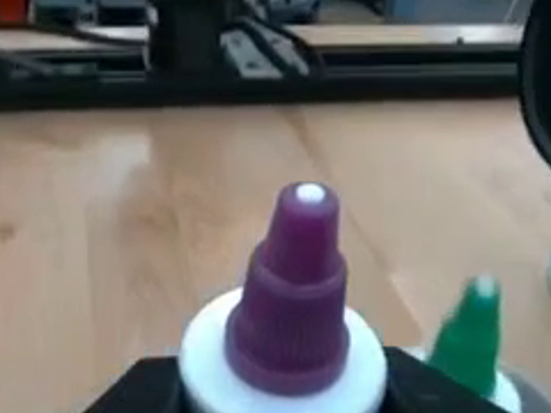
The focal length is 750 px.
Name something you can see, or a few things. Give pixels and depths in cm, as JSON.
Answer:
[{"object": "green-tipped bottle", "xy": [467, 331], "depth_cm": 14.4}]

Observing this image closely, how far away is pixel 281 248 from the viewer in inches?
3.28

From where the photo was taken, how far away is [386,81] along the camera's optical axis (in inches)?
22.01

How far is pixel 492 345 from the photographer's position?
0.14m

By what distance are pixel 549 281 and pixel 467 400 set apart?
307 mm

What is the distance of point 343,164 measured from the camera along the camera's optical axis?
18.45 inches

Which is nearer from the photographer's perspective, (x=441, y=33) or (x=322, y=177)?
(x=322, y=177)

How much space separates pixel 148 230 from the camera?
1.255 feet

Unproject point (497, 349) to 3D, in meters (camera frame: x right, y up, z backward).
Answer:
(0.042, -0.027, -0.145)

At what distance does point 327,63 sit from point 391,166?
13.6cm

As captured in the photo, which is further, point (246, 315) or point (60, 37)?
point (60, 37)

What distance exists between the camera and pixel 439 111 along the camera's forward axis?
55.5cm

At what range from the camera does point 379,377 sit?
94mm

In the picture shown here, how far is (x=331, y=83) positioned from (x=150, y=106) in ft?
0.43

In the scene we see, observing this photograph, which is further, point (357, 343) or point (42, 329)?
point (42, 329)

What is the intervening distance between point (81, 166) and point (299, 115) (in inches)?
6.46

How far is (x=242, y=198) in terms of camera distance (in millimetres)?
420

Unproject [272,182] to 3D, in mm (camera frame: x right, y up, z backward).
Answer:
(-3, 14, -440)
